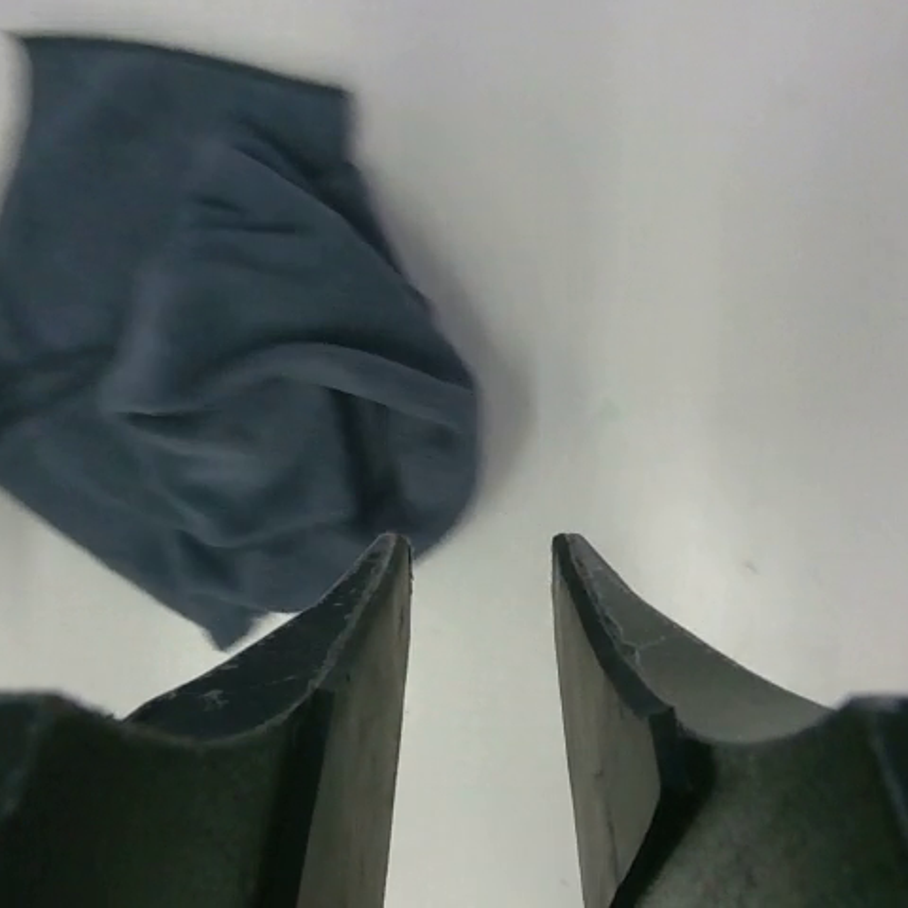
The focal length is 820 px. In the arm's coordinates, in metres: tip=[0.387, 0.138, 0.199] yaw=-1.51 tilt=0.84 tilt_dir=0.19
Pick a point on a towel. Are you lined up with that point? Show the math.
Towel: pixel (210, 398)
Spot straight below the gripper: (547, 471)
Gap right in the picture ≈ -0.110 m
Gap up in the picture ≈ 0.029 m
Picture right, in the arm's axes = (cos(yaw), sin(yaw)) = (cos(-1.51), sin(-1.51)) = (0.061, -0.998)
Picture up, in the arm's axes = (-sin(yaw), cos(yaw)) = (0.998, 0.061)
Move = gap right × picture right + gap up × picture up = -0.110 × (0.061, -0.998) + 0.029 × (0.998, 0.061) = (0.022, 0.112) m
Goal = tip + move = (0.387, 0.138) + (0.022, 0.112) = (0.409, 0.250) m
Length of the move = √(0.022² + 0.112²) = 0.114 m
Lined up (within 0.02 m)? 0.114 ≥ 0.02, so no
